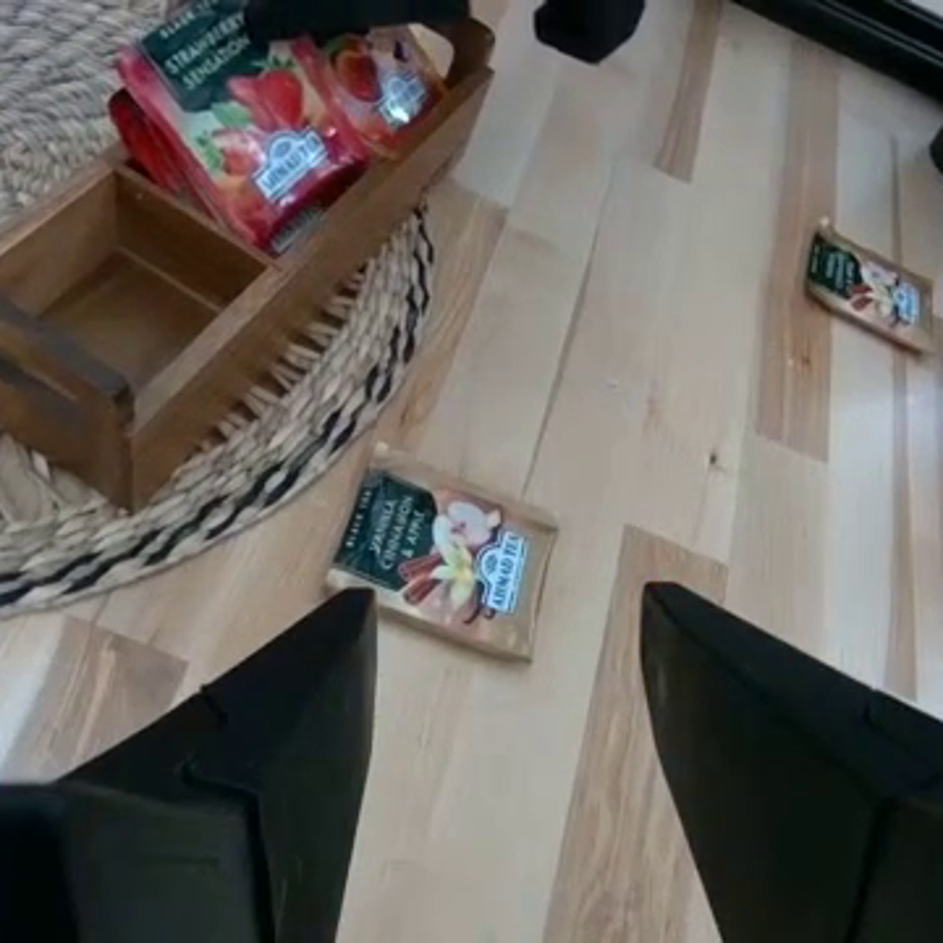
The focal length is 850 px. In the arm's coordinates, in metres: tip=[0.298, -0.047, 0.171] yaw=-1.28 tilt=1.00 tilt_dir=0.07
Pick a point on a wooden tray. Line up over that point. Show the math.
Wooden tray: at (113, 318)
Where the gripper would land: (284, 871)
Error right in the image ≈ -0.083 m
Error up in the image ≈ 0.173 m
Image right, in the arm's axes = (cos(yaw), sin(yaw)) = (cos(-1.28), sin(-1.28)) = (0.287, -0.958)
Image up, in the arm's axes = (-sin(yaw), cos(yaw)) = (0.958, 0.287)
Move = error right × image right + error up × image up = -0.083 × (0.287, -0.958) + 0.173 × (0.958, 0.287) = (0.142, 0.129) m
Goal = tip + move = (0.298, -0.047) + (0.142, 0.129) = (0.440, 0.082) m
Distance to move = √(0.142² + 0.129²) = 0.192 m
Lined up before moving (within 0.02 m)? 0.192 ≥ 0.02, so no
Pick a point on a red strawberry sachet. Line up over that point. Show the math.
Red strawberry sachet: at (231, 95)
Where the gripper would land: (284, 871)
Error right in the image ≈ -0.057 m
Error up in the image ≈ 0.231 m
Image right, in the arm's axes = (cos(yaw), sin(yaw)) = (cos(-1.28), sin(-1.28)) = (0.287, -0.958)
Image up, in the arm's axes = (-sin(yaw), cos(yaw)) = (0.958, 0.287)
Move = error right × image right + error up × image up = -0.057 × (0.287, -0.958) + 0.231 × (0.958, 0.287) = (0.205, 0.121) m
Goal = tip + move = (0.298, -0.047) + (0.205, 0.121) = (0.503, 0.074) m
Distance to move = √(0.205² + 0.121²) = 0.238 m
Lined up before moving (within 0.02 m)? 0.238 ≥ 0.02, so no
